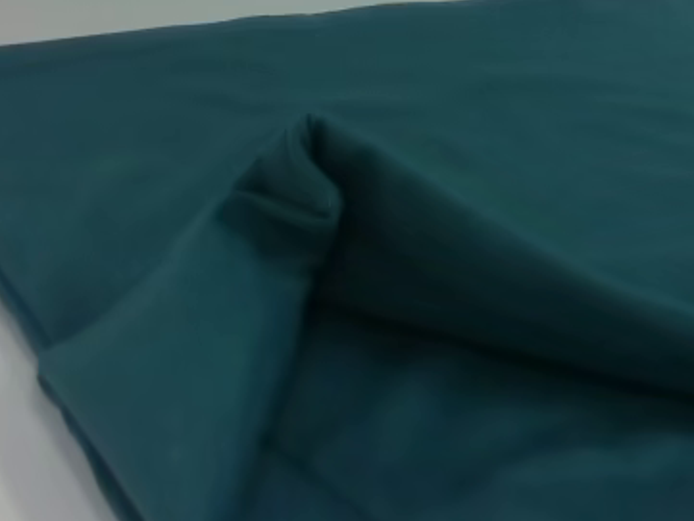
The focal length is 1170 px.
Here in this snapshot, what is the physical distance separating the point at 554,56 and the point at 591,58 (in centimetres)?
1.7

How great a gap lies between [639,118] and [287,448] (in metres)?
0.27

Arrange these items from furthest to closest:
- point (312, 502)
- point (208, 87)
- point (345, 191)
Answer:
point (208, 87) > point (345, 191) > point (312, 502)

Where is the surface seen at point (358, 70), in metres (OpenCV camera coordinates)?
(0.005, -0.083, 0.508)

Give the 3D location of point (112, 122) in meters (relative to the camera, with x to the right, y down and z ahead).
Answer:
(-0.089, -0.052, 0.441)

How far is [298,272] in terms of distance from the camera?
308 mm

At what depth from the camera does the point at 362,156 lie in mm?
294

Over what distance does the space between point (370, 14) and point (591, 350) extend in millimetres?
309

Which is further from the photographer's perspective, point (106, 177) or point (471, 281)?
point (106, 177)

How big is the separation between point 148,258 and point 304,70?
0.575 feet

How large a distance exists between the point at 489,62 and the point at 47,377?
30.2 cm

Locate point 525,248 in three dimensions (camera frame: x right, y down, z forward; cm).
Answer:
(4.5, -0.3, 29.2)

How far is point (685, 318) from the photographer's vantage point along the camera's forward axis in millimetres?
297

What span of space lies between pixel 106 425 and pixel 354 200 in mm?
84

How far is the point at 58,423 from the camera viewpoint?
0.946 ft

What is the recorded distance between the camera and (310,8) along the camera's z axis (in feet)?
1.90

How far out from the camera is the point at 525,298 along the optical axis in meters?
0.30

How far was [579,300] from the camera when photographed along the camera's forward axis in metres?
0.29

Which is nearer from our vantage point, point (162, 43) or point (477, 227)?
point (477, 227)

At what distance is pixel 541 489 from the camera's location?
27.3 centimetres

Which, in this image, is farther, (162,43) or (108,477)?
(162,43)

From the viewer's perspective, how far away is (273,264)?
1.000ft

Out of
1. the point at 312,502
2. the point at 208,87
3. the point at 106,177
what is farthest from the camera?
the point at 208,87
